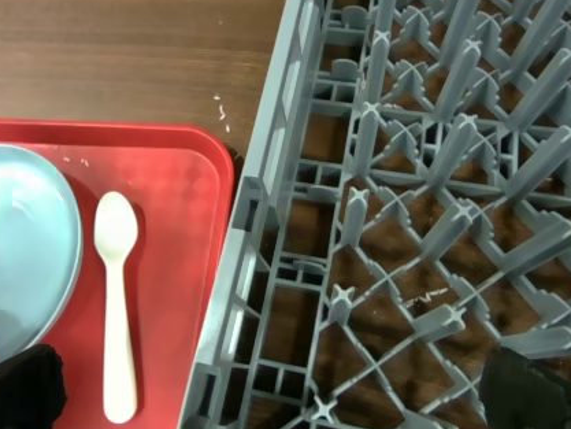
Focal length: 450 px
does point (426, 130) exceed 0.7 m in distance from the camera no
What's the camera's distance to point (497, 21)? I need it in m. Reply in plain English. From the viewpoint of this photo, point (497, 21) is 0.359 m away.
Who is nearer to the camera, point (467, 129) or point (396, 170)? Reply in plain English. When point (467, 129) and point (396, 170) are compared by distance to the camera, the closer is point (467, 129).
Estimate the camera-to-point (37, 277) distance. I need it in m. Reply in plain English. The distance between the lens and point (37, 277) is 0.326 m.
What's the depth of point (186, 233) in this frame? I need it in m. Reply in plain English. In this image, the depth of point (186, 233) is roughly 0.330 m.
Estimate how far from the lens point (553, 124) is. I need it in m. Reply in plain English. Point (553, 124) lies at roughly 0.323 m from the camera.
